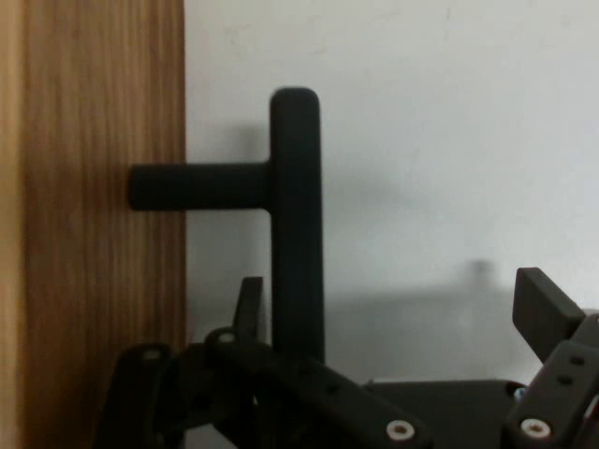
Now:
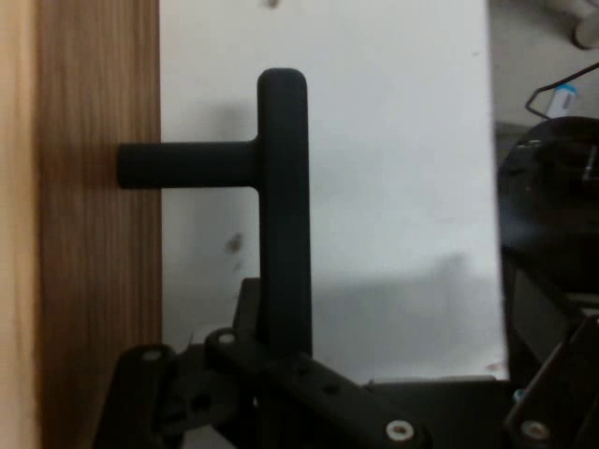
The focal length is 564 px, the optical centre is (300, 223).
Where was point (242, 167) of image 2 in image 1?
moved
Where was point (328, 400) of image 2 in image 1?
on the gripper
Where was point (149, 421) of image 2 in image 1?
on the gripper
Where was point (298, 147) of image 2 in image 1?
moved
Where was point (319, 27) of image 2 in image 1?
out of view
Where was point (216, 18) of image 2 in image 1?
out of view
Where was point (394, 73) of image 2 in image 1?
out of view
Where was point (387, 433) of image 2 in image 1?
on the gripper
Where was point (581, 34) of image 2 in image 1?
out of view
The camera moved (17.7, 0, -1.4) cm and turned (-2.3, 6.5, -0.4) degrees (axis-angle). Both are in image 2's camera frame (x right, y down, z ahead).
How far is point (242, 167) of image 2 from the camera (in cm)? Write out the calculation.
Match in image 1: it moved, so can't triangulate
Estimated depth ≈ 15.2 cm
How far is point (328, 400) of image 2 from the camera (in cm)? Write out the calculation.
Match in image 1: it moves with the camera, so can't triangulate
Estimated depth ≈ 10.4 cm
